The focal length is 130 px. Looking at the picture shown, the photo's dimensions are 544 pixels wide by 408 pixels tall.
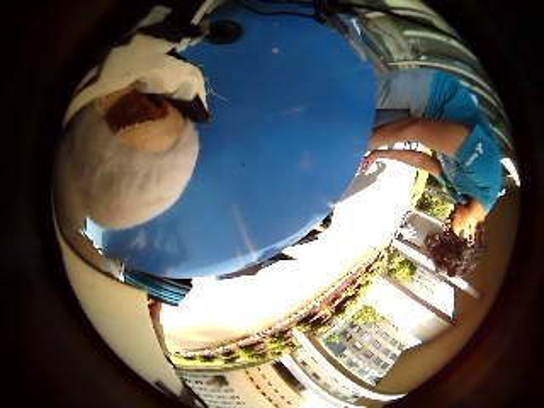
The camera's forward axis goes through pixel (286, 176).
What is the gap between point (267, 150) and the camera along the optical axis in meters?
0.23

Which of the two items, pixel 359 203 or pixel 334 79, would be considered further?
pixel 359 203

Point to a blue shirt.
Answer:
(480, 162)

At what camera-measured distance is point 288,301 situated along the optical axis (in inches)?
106.85

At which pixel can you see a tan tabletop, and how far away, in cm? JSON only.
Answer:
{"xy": [281, 289], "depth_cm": 233.8}

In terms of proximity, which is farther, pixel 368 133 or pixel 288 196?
pixel 368 133

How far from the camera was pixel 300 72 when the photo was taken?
0.667 ft

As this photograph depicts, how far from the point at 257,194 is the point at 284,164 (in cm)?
8.4

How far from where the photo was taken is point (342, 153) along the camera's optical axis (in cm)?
34.3

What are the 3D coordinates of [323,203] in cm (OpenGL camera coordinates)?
(11.9, -4.0, -37.1)

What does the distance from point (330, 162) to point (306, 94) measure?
180 millimetres

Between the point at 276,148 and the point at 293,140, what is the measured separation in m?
0.04

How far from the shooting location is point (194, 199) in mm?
196

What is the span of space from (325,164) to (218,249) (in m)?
0.33

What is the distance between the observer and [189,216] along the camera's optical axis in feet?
0.65

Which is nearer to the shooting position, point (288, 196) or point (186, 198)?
point (186, 198)

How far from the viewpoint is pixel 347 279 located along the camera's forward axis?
3990 millimetres

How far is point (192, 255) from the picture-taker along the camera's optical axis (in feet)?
0.72

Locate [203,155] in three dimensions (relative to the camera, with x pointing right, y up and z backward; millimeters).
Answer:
(-129, 55, -182)
